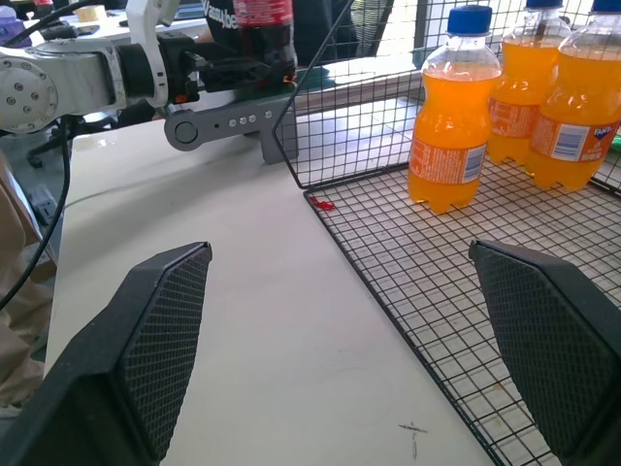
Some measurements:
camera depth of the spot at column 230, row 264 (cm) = 31.9
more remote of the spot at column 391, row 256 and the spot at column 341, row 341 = spot at column 391, row 256
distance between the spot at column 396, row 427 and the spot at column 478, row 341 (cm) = 8.2
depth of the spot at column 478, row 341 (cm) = 24.4
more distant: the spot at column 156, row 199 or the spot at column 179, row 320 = spot at column 156, row 199
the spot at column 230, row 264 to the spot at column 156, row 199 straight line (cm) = 14.7
